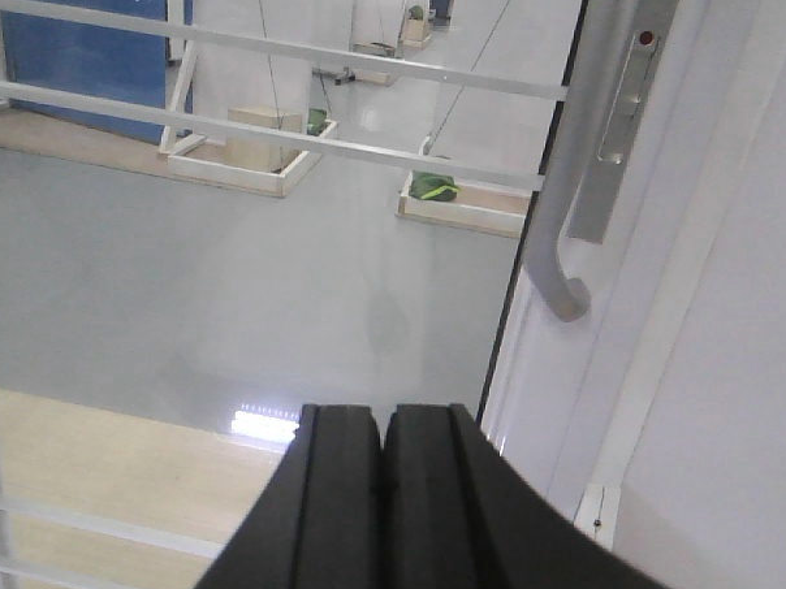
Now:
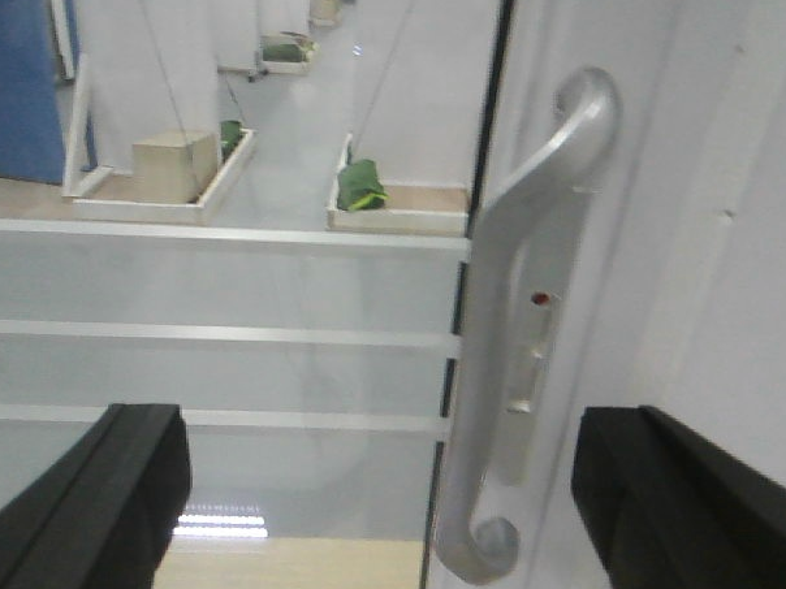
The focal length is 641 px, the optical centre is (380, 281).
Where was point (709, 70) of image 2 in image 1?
out of view
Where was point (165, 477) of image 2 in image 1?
on the gripper
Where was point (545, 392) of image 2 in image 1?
[636, 146]
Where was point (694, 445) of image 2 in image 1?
on the gripper
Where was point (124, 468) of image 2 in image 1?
on the gripper
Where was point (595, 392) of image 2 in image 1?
[681, 149]
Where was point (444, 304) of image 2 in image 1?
[559, 55]
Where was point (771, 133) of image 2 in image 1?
out of view
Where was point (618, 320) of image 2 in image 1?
[711, 74]
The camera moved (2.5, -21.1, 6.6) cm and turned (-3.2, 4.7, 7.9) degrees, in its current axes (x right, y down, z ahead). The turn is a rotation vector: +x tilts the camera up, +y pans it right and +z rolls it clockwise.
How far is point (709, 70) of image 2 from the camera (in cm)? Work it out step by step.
In image 1: out of view, so can't triangulate
Depth ≈ 30.5 cm
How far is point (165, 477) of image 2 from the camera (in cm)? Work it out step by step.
In image 1: it moves with the camera, so can't triangulate
Depth ≈ 10.7 cm
